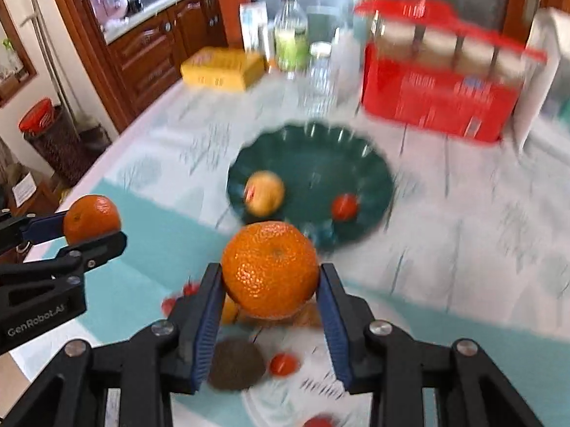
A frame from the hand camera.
> If a second camera were placed far out along the first camera's view direction, facing back at it, which object would it see as closer, the tomato at (346, 204) or the orange at (270, 261)?
A: the tomato
B: the orange
A
> Should I tell someone to clear more table space for the yellow box at (229, 70) than for the orange at (270, 261)?
A: no
B: yes
B
